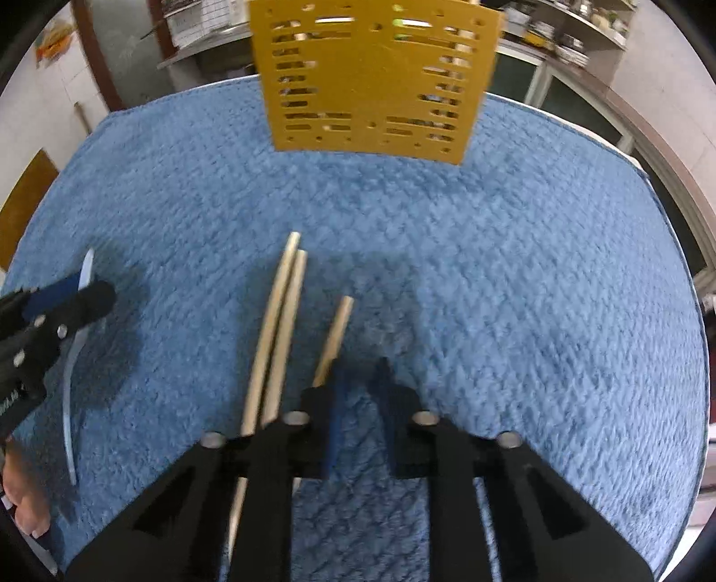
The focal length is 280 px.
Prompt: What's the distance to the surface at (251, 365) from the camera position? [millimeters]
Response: ~126 mm

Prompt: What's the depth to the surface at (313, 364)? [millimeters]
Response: ~127 mm

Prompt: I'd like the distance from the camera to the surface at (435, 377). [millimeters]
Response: ~125 mm

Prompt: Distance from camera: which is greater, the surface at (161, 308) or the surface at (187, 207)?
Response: the surface at (187, 207)

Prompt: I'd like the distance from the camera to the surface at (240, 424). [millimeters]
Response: ~114 mm

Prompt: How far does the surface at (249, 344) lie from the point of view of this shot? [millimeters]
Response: ~130 mm

